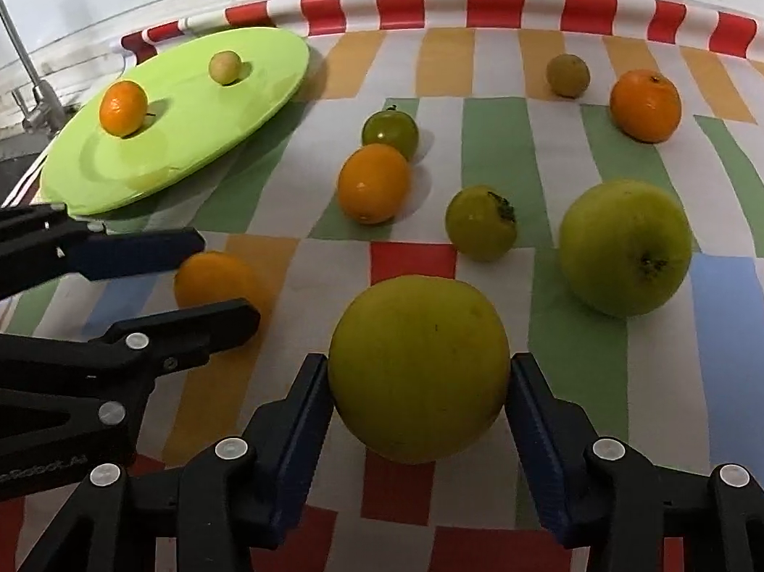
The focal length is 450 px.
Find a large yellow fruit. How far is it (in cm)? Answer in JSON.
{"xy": [418, 355], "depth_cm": 9.8}
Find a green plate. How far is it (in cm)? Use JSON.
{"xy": [92, 172], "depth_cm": 24.6}
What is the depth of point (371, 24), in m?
0.337
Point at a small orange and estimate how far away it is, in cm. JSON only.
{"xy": [644, 100], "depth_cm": 20.6}
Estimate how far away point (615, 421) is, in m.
0.132
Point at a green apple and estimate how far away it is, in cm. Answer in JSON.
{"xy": [623, 247], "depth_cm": 13.2}
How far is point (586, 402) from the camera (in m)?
0.137
